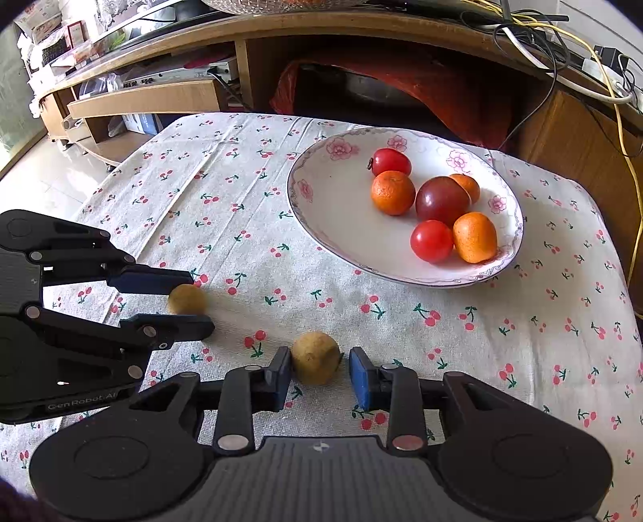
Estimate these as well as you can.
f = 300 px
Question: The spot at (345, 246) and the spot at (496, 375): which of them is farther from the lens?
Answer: The spot at (345, 246), by depth.

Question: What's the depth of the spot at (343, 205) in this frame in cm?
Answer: Roughly 22.9 cm from the viewpoint.

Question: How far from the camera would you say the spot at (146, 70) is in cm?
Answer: 41.6 cm.

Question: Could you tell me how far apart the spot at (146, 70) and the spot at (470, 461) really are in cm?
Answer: approx 71.8 cm

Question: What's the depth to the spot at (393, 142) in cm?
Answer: Maybe 25.8 cm.

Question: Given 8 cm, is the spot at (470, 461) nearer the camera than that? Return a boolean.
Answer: true

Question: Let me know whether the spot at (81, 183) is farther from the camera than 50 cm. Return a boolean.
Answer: true

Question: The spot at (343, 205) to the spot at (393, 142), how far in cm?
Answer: Approximately 9.5 cm.

